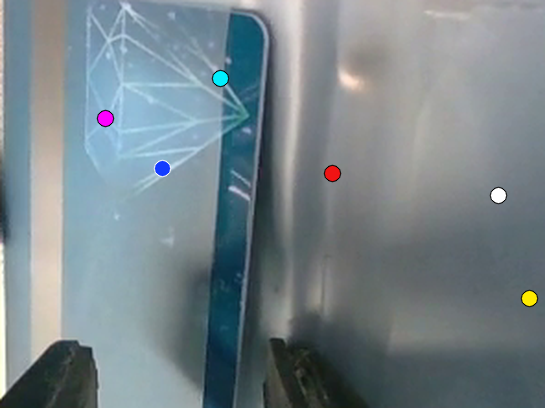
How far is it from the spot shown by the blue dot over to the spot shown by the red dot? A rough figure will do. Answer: 25 mm
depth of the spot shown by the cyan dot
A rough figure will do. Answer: 90 mm
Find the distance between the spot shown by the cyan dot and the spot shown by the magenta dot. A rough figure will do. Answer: 23 mm
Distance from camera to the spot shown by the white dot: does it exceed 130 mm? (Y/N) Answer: N
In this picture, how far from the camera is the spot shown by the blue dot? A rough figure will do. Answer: 98 mm
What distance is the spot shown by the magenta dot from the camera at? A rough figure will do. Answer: 103 mm
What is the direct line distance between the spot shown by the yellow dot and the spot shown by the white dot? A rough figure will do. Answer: 11 mm
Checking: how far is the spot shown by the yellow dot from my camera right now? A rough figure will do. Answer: 79 mm
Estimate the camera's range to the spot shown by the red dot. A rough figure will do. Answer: 87 mm
